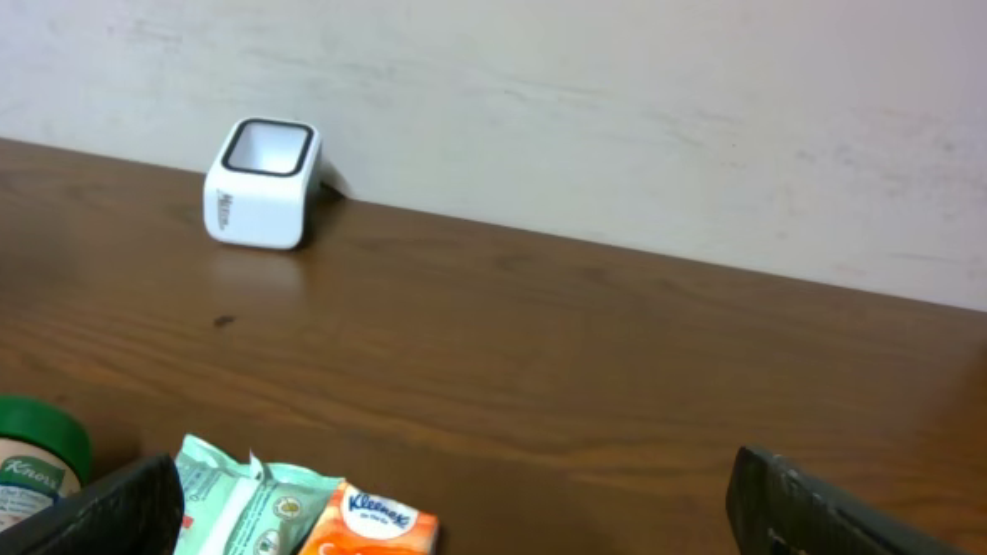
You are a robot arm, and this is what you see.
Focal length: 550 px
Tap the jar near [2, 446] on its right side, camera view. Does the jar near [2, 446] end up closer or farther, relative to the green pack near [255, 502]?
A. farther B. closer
A
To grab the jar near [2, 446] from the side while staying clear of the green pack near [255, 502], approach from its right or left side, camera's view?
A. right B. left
B
